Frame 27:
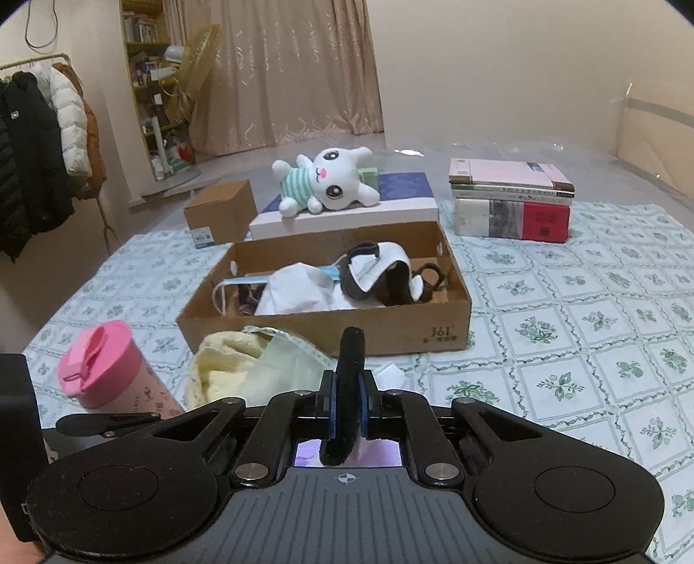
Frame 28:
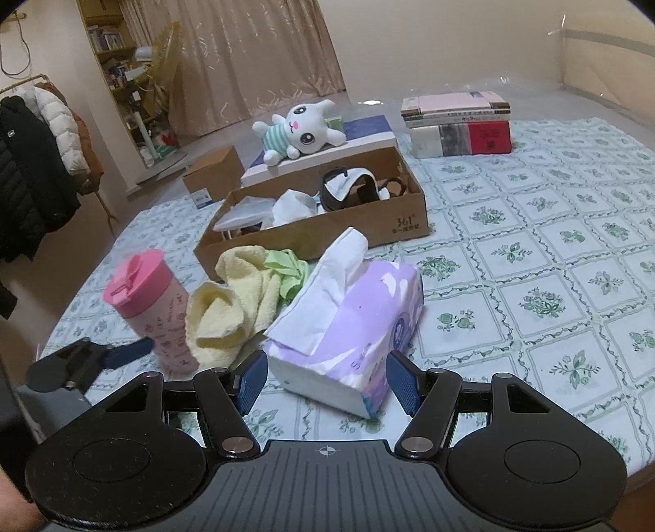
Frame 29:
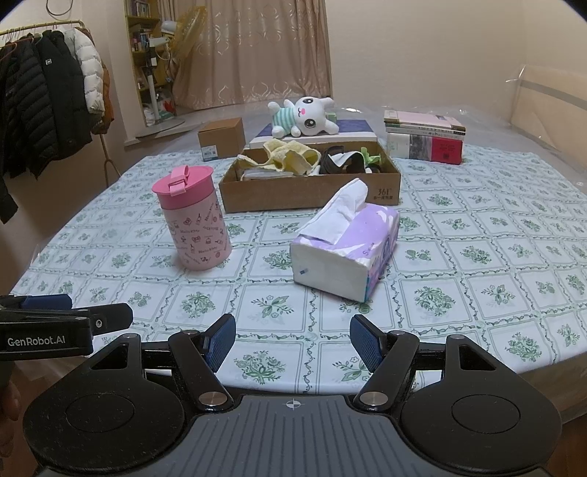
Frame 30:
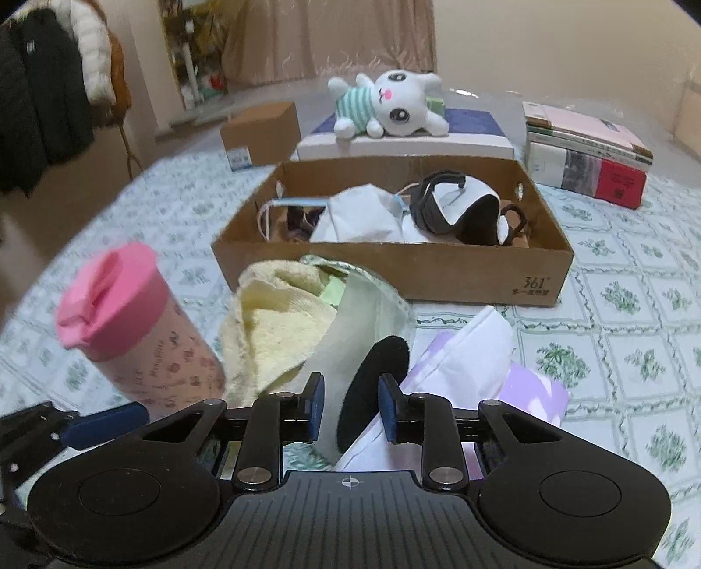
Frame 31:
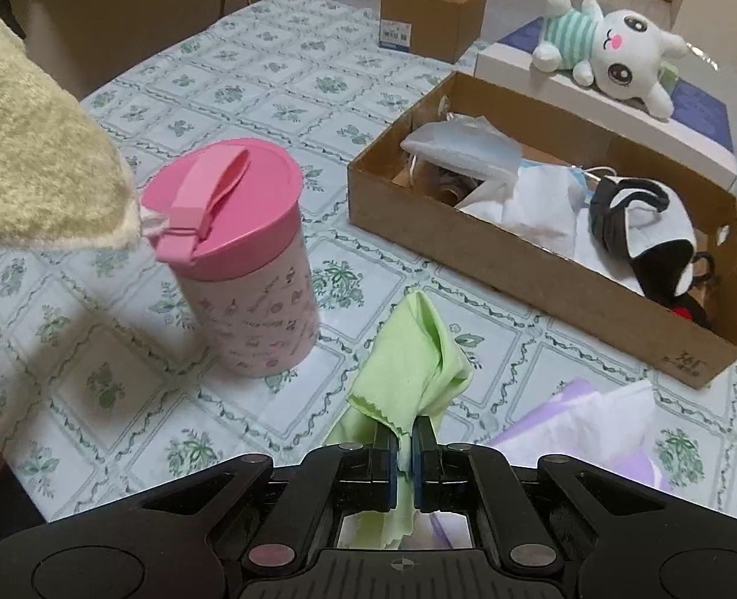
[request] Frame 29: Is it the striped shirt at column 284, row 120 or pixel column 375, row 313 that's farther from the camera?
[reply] The striped shirt at column 284, row 120.
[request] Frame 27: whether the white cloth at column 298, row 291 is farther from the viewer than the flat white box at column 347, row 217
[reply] No.
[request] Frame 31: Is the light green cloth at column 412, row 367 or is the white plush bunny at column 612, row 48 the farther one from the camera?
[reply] The white plush bunny.
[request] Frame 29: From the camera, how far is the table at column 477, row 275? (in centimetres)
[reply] 32.0 cm.
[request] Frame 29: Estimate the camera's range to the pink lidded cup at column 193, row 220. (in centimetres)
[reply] 35.6 cm.
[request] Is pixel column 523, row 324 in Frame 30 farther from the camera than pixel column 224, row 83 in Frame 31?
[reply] No.
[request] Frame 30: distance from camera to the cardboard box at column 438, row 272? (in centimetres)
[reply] 27.0 cm.
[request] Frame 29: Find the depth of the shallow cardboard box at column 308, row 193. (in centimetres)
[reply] 48.8 cm.
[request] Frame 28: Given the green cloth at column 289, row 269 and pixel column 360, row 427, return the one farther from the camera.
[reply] The green cloth at column 289, row 269.
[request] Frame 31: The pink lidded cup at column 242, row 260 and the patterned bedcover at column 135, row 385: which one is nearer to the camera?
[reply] The pink lidded cup.
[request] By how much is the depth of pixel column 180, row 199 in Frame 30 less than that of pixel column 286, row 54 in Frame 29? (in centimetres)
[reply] 126.4 cm.
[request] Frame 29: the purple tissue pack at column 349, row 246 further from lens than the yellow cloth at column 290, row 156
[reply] No.
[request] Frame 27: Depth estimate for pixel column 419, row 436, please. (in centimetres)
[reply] 7.0 cm.
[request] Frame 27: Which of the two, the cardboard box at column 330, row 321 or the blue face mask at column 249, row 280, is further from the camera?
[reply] The blue face mask.
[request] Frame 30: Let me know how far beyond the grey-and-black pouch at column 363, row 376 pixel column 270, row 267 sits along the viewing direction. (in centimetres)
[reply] 8.2 cm.
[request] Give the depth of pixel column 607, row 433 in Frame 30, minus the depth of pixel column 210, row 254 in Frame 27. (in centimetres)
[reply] -47.5 cm.
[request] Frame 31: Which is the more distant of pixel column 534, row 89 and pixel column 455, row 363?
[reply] Pixel column 534, row 89.
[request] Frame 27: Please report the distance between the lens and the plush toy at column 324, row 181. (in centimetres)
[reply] 55.1 cm.
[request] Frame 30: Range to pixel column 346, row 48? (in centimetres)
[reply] 157.7 cm.
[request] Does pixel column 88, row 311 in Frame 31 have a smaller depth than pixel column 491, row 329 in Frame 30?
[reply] No.
